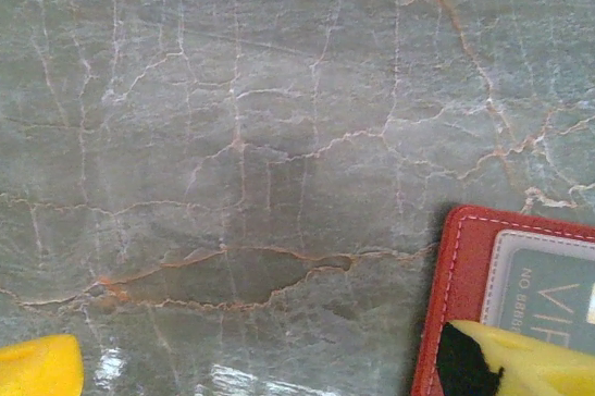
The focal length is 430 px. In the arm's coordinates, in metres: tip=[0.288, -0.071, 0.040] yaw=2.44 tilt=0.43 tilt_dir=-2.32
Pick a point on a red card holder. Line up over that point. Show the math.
Red card holder: pixel (471, 227)
Spot straight below the gripper: (257, 303)
Error right in the image ~ 0.059 m
Error up in the image ~ 0.022 m
Image right, in the arm's axes = (cos(yaw), sin(yaw)) = (cos(2.44), sin(2.44)) = (-0.764, 0.645)
Image up, in the arm's axes = (-sin(yaw), cos(yaw)) = (-0.645, -0.764)
Move = error right * image right + error up * image up = 0.059 * (-0.764, 0.645) + 0.022 * (-0.645, -0.764) = (-0.059, 0.021) m
Goal = tip + move = (0.288, -0.071) + (-0.059, 0.021) = (0.229, -0.050) m
Length of the move = sqrt((-0.059)**2 + 0.021**2) = 0.063 m
Lined up before moving (within 0.02 m)? 0.063 >= 0.02, so no
